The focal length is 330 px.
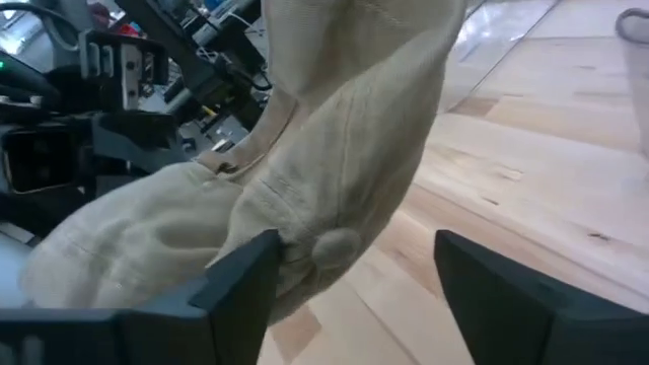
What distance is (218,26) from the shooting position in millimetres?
1007

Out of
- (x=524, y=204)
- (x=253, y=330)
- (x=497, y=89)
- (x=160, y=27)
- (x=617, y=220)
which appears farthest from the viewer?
(x=160, y=27)

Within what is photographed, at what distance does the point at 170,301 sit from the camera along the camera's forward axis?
0.199 ft

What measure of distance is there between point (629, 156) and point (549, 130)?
0.211 ft

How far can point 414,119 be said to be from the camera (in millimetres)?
102

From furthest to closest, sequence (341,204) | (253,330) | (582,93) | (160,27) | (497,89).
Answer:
(160,27) > (497,89) > (582,93) > (341,204) > (253,330)

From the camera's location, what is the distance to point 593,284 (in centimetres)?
20.5

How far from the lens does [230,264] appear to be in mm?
78

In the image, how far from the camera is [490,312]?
0.247 feet

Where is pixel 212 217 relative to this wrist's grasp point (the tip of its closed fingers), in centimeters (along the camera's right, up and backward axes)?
(-5.8, 0.4, -3.0)

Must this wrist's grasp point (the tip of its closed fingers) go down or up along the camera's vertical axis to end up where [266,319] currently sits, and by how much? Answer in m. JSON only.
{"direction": "down", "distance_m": 0.019}

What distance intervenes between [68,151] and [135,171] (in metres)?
0.045

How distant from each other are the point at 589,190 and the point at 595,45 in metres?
0.182

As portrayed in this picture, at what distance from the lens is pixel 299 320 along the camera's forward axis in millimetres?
318

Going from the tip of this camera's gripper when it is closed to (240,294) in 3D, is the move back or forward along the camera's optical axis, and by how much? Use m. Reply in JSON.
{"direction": "back", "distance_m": 0.038}

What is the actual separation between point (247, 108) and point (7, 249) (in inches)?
174.42

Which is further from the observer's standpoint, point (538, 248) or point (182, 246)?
point (538, 248)

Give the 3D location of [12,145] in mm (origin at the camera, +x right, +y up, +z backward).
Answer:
(-204, 25, -212)

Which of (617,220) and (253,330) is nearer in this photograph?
(253,330)

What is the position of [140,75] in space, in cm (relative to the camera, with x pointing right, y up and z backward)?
(-14.1, 8.3, -24.8)

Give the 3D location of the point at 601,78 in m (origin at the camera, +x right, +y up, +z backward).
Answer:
(0.252, 0.096, -0.297)

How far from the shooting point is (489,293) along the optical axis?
0.248 feet

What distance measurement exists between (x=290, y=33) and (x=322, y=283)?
0.098 meters

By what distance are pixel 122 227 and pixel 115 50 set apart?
16.5 cm

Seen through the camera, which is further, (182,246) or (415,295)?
(415,295)

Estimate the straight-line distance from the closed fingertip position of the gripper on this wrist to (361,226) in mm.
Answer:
5

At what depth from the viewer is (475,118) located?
356 millimetres
